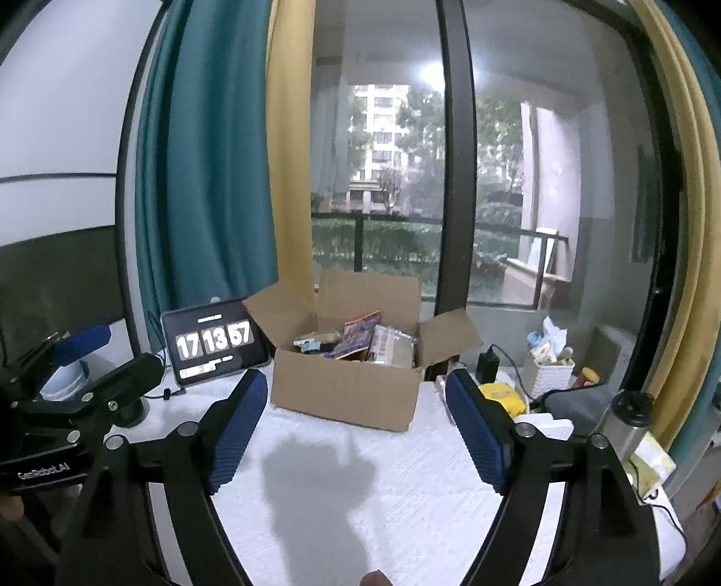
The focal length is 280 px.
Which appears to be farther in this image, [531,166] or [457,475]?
[531,166]

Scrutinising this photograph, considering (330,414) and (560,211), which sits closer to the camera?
(330,414)

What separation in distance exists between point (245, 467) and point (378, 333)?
0.370 m

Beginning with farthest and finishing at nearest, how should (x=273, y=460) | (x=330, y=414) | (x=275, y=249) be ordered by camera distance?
(x=275, y=249) → (x=330, y=414) → (x=273, y=460)

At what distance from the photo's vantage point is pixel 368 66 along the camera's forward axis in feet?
2.020

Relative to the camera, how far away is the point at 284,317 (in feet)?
1.978

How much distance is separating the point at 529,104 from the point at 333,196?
683 millimetres

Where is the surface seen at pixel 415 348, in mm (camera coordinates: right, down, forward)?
(120, 120, 600)

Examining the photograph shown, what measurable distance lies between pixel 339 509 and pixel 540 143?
1.014 meters

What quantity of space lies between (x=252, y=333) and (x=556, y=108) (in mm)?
1138

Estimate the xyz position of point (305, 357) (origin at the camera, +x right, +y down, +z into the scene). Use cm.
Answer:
(-9.9, 11.5, 49.2)

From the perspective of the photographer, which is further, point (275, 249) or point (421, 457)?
point (275, 249)

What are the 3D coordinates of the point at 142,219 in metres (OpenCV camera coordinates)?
(-0.561, -0.192, 0.551)

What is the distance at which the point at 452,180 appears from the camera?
60.4cm

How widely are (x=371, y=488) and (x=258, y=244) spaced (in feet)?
1.828

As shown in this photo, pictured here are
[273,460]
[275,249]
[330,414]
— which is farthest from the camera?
[275,249]

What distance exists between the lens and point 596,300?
81.4 centimetres

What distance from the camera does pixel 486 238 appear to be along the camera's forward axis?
0.766 m

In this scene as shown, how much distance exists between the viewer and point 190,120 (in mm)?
504

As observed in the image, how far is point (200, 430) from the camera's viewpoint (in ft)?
0.228

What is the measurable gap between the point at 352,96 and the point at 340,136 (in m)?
0.130

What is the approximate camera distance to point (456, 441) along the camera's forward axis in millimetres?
447

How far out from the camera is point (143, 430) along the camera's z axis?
37.5cm
